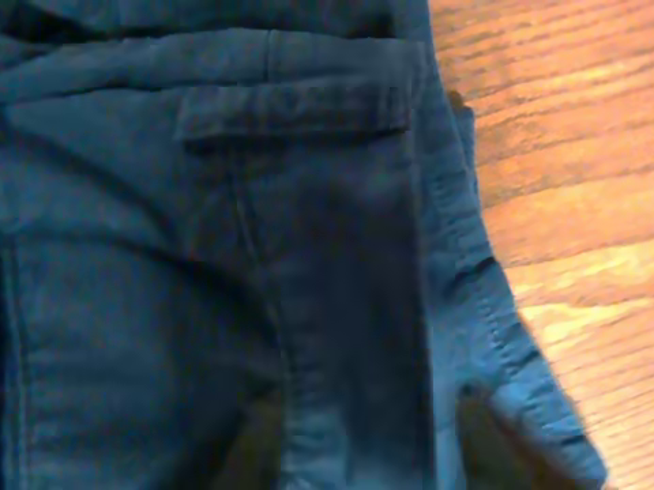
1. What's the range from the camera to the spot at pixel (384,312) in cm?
15.1 cm.
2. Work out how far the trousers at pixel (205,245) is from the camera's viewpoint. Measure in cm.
15.6 cm.
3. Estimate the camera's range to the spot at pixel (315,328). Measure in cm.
15.3 cm.
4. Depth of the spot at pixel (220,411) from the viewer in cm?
15.5 cm.
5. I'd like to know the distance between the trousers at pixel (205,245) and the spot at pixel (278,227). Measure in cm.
2.6 cm.
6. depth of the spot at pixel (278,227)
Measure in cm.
15.4 cm.
